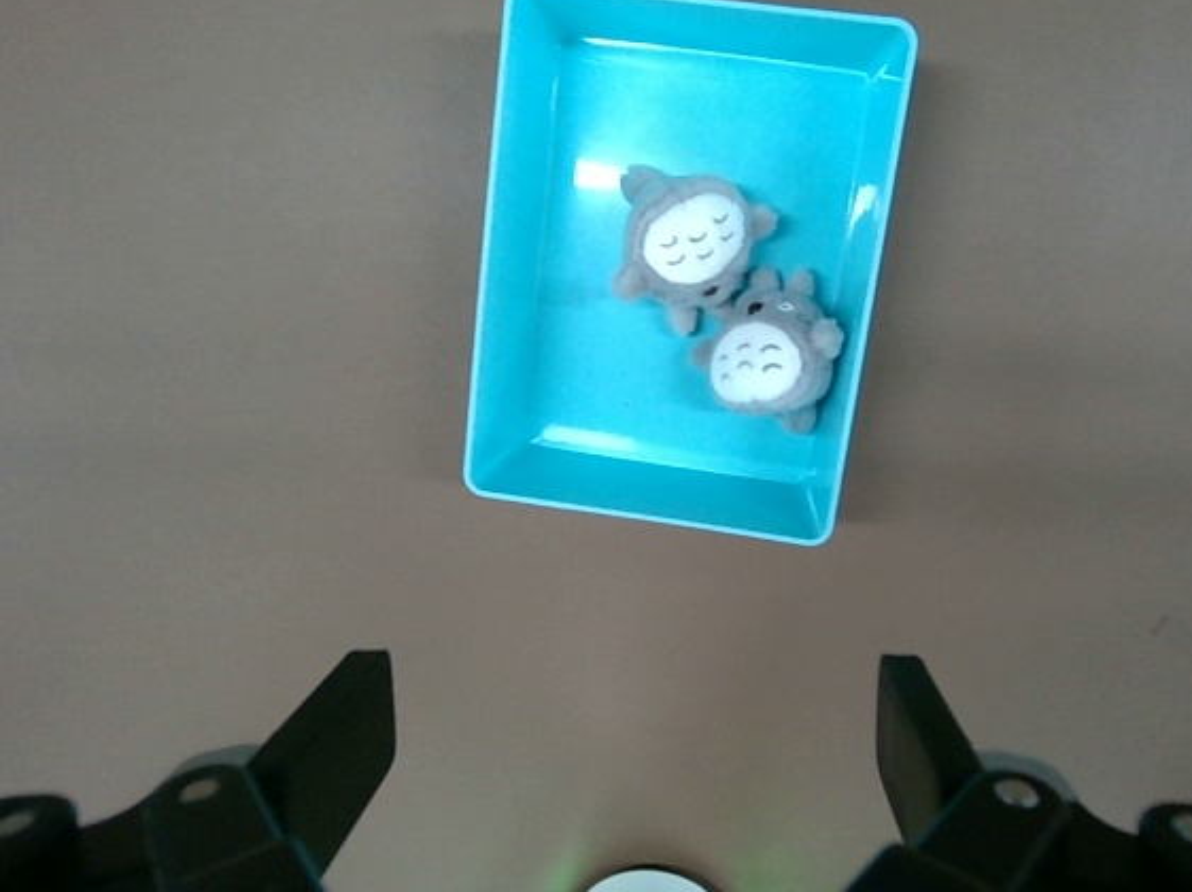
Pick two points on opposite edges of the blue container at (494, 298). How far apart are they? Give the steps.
Real size ≈ 32.5 cm
Opposite edges: (654, 522), (714, 0)
Apparent size = √((714 − 654)² + (522 − 0)²) = 525 px
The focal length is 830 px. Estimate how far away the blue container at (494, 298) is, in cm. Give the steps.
Depth = focal length × real size ÷ apparent size = 830 × 32.5 ÷ 525 = 51.4 cm
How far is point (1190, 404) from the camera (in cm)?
59.4
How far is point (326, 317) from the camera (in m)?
0.624
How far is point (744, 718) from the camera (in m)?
0.663
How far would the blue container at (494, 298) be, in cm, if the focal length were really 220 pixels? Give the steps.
Depth = focal length × real size ÷ apparent size = 220 × 32.5 ÷ 525 = 13.6 cm
